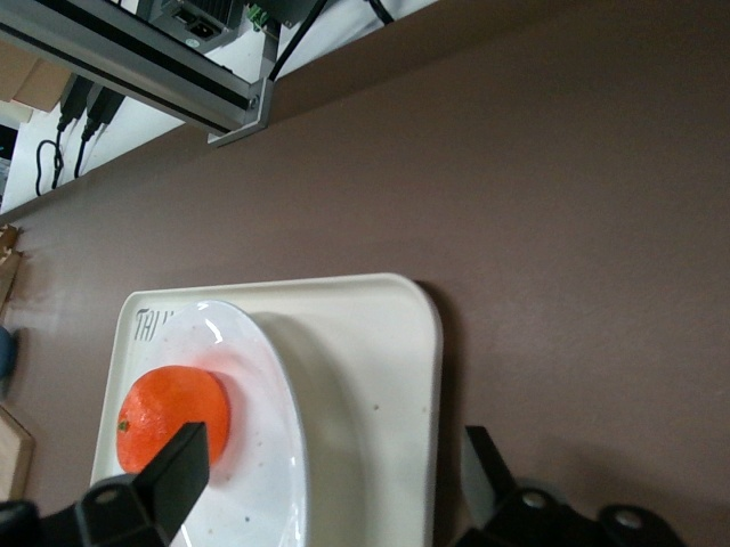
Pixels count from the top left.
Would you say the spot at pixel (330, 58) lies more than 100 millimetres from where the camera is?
yep
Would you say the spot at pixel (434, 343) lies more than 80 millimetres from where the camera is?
yep
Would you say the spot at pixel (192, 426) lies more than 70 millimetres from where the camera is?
yep
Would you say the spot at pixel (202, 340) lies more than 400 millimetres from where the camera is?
nope
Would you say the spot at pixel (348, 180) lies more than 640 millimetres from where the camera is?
nope
